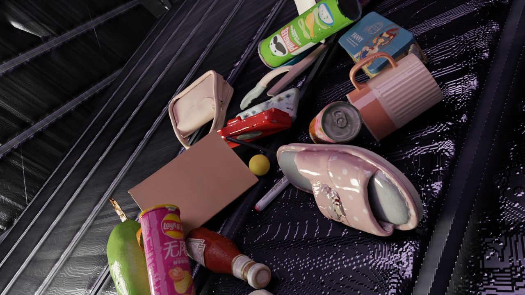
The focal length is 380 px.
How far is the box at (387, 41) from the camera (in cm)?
66.1
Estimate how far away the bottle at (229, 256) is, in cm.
60.6
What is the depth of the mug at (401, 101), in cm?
53.5
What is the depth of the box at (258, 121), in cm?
79.9
